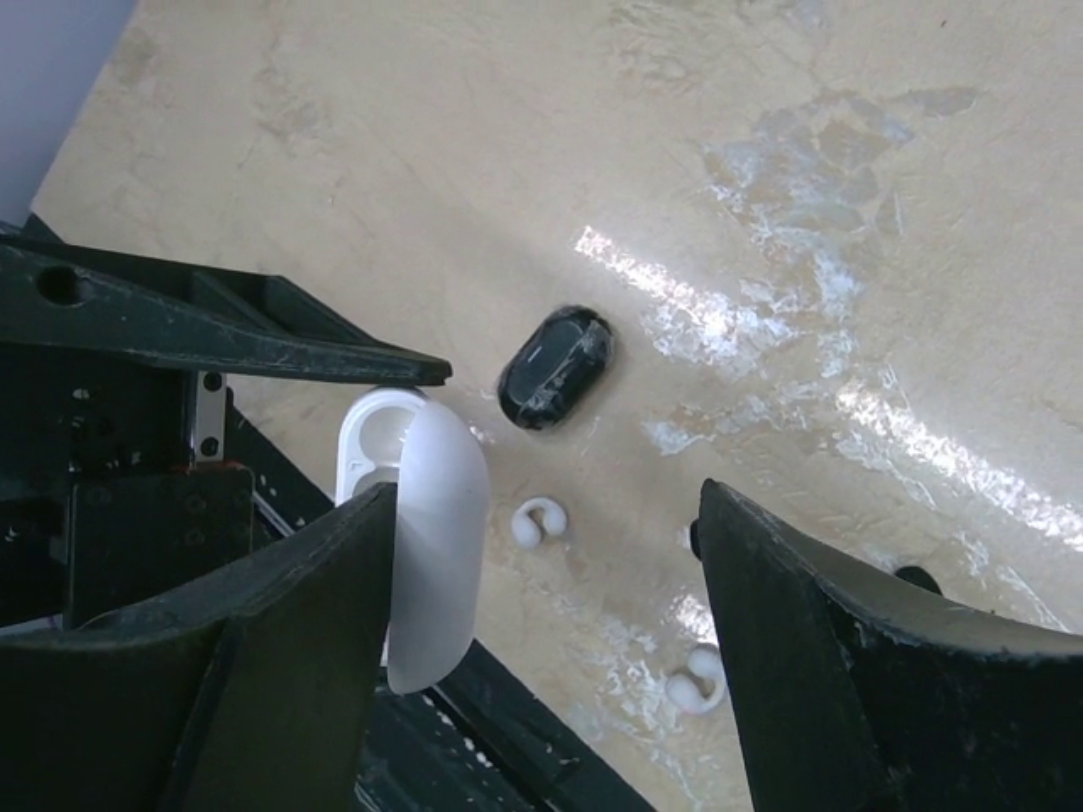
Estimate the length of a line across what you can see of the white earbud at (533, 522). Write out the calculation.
Real span ≈ 2.6 cm
Edge pixels: (513, 532), (562, 509)
Span in the image = sqrt((562 - 513)^2 + (532 - 509)^2) = 54 px
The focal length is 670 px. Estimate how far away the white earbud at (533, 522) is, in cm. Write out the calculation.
Depth = focal length * real span / span in the image = 670 * 2.6 / 54 = 32.3 cm
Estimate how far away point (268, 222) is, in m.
0.43
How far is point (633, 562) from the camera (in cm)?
31.3
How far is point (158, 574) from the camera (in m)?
0.18
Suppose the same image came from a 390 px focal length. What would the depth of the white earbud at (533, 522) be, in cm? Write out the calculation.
Depth = focal length * real span / span in the image = 390 * 2.6 / 54 = 18.8 cm
